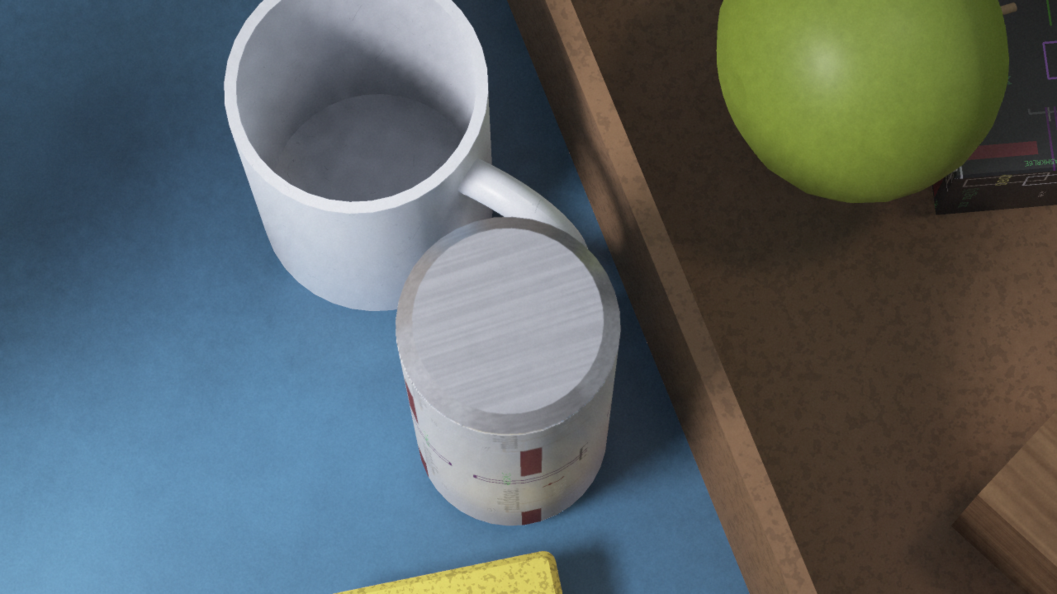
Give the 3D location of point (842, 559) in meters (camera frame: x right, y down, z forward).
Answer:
(0.087, 0.073, 0.767)

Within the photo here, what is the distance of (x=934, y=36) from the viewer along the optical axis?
69.9 centimetres

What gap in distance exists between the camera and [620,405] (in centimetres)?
78.1

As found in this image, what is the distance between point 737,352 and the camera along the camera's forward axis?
2.566ft

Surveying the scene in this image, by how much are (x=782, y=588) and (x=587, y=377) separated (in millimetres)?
94

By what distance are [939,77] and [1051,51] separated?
78mm

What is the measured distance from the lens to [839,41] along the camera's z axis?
2.289 feet

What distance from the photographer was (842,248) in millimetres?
790

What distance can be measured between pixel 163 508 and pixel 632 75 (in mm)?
183

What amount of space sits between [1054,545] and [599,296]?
0.502 feet

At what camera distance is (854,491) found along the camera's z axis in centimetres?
77.2

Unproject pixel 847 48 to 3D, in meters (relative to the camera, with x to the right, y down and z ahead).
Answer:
(0.080, -0.063, 0.697)

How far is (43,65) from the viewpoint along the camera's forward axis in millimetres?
807

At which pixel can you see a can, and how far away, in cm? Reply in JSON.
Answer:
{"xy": [509, 367], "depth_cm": 64.7}

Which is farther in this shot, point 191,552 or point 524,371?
point 191,552

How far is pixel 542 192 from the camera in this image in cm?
79.7

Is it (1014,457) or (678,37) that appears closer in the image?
(1014,457)

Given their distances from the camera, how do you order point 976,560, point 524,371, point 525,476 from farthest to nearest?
point 976,560 → point 525,476 → point 524,371
